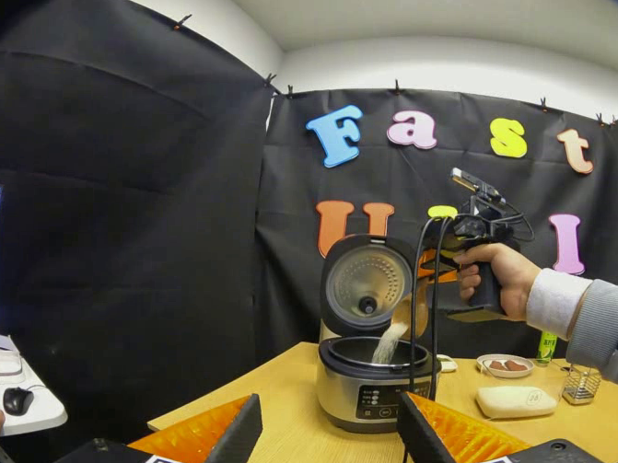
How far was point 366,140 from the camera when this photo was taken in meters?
1.292

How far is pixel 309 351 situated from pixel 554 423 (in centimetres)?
81.7

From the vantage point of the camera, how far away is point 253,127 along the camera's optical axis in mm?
1280

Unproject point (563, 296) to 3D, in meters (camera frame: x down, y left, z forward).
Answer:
(0.063, -0.252, 0.204)

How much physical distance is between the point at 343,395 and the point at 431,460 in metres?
0.385

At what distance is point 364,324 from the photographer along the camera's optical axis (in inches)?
24.10

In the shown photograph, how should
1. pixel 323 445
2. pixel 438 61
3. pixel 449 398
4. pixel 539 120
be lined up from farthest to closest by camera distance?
pixel 438 61
pixel 539 120
pixel 449 398
pixel 323 445

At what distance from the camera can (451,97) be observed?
121.1cm

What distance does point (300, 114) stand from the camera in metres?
1.402

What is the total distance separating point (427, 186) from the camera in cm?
118.0

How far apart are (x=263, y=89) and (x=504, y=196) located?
1.265 meters

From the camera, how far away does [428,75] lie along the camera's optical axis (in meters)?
1.301

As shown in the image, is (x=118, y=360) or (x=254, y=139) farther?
(x=254, y=139)

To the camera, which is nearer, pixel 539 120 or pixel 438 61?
pixel 539 120

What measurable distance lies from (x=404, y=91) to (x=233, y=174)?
95.7 cm

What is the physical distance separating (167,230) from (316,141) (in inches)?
32.17

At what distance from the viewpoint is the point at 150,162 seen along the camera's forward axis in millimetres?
860

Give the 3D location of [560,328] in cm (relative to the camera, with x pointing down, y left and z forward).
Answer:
(10.0, -25.1, 19.8)

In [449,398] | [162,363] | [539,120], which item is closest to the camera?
[449,398]

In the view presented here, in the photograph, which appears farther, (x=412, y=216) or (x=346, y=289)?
(x=412, y=216)

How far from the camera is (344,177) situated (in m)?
1.286

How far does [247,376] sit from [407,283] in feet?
1.613

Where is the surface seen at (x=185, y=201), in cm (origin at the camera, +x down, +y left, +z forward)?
(-13.6, 44.7, 99.7)
